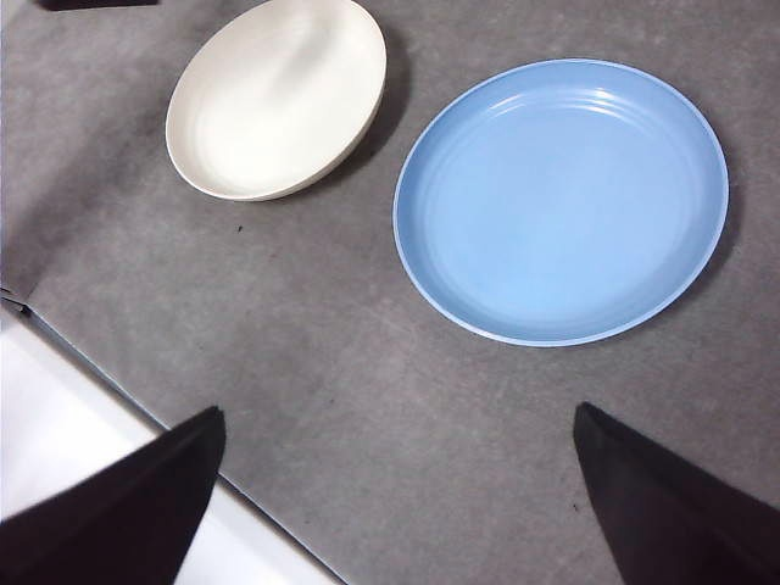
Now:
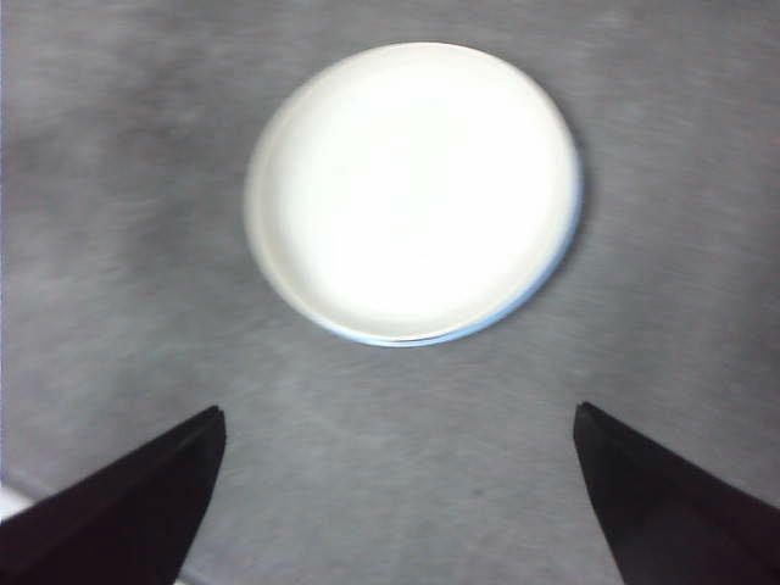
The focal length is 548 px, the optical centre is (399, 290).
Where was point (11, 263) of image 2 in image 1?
[155, 210]
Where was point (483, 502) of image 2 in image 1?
[577, 515]
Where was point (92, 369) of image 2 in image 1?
[215, 318]
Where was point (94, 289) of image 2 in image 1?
[226, 244]
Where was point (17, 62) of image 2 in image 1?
[179, 22]
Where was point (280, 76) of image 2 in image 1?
[425, 60]
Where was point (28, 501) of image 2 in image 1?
[144, 428]
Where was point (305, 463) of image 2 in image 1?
[401, 441]
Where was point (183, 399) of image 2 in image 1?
[294, 359]
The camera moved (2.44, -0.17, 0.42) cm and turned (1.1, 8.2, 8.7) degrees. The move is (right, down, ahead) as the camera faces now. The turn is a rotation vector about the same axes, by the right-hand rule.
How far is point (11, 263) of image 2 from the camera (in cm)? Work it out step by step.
In image 1: (155, 210)
Lens distortion: small
Without the rotation = (155, 210) rotated by (-1.1, -8.2, -8.7) degrees = (45, 262)
Parallax in x = 45 - 11 = 34 px
Pixels from centre = 45 - 399 = -354 px
Depth = (focal length × move right - pixels from centre × move ahead) / parallax = (548 × 2.44 - (-354) × 0.42) / 34 = (1337.12 - (-148.68)) / 34 = 1485.8 / 34 = 43.7 cm
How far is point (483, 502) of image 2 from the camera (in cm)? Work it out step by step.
In image 1: (577, 515)
Lens distortion: small
Without the rotation = (577, 515) rotated by (-1.1, -8.2, -8.7) degrees = (526, 495)
Parallax in x = 526 - 483 = 43 px
Pixels from centre = 526 - 399 = 127 px
Depth = (focal length × move right - pixels from centre × move ahead) / parallax = (548 × 2.44 - 127 × 0.42) / 43 = (1337.12 - 53.34) / 43 = 1283.78 / 43 = 29.9 cm
